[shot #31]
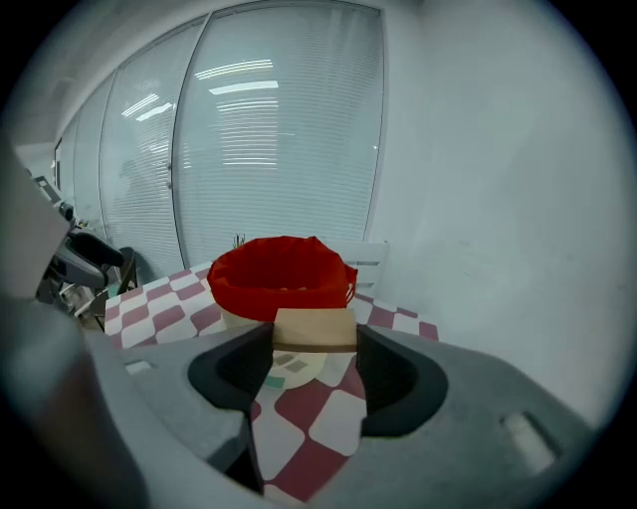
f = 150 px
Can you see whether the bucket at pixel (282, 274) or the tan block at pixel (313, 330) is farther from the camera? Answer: The bucket
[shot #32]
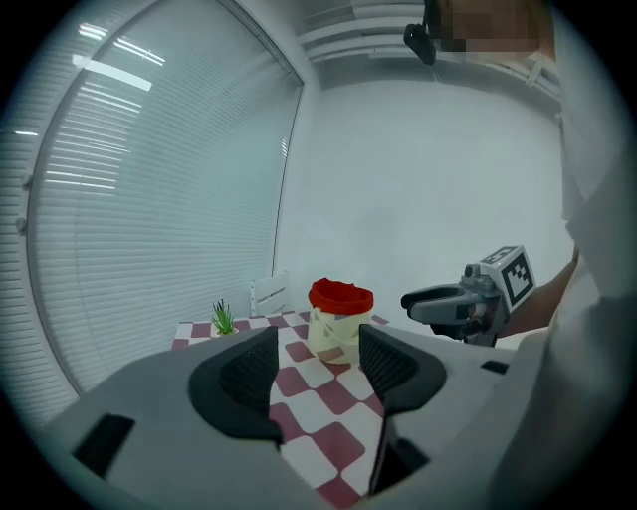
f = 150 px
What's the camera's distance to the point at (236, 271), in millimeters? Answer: 696mm
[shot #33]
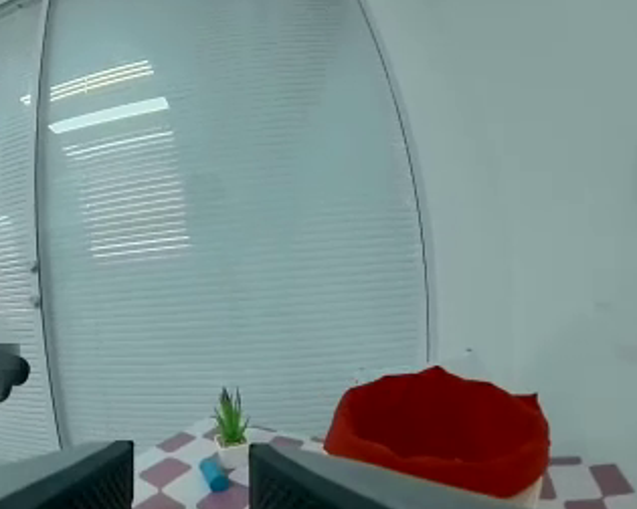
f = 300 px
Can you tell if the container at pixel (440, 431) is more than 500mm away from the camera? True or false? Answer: False
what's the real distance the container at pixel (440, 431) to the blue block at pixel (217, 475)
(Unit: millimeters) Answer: 315mm
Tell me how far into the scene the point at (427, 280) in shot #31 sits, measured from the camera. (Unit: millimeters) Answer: 628mm
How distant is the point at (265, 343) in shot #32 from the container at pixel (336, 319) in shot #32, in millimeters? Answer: 306mm
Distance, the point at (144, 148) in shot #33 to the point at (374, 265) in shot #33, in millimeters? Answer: 696mm
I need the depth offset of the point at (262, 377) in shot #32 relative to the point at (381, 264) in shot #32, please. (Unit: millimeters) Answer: -883mm
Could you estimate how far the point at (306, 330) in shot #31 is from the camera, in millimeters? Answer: 96mm
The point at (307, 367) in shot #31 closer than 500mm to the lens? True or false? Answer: True
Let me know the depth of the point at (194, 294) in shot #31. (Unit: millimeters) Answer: 354mm
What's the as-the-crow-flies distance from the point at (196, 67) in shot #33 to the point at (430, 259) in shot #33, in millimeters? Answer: 834mm
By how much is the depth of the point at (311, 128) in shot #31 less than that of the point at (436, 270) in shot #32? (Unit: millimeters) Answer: 249mm
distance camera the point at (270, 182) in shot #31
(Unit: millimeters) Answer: 655mm
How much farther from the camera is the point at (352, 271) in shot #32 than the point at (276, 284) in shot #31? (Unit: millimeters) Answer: 735mm
